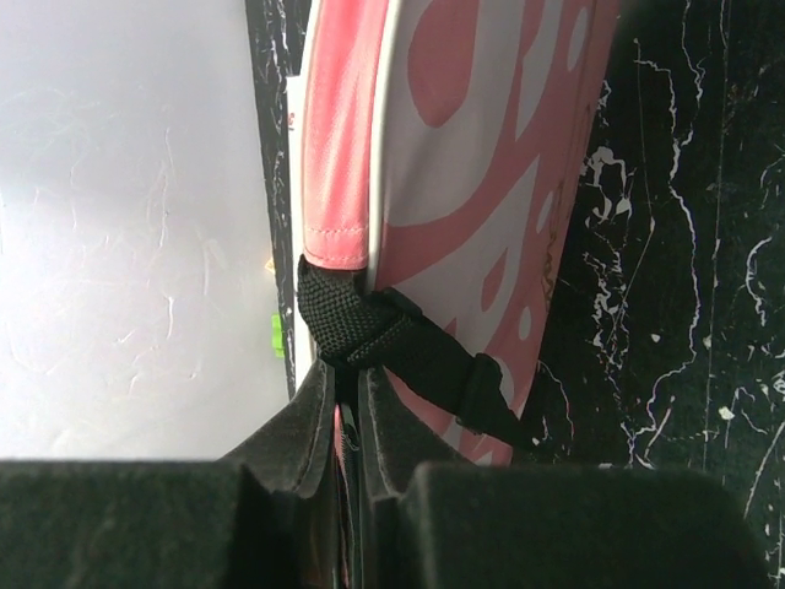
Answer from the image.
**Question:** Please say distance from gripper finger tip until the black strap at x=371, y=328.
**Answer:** 2.2 cm

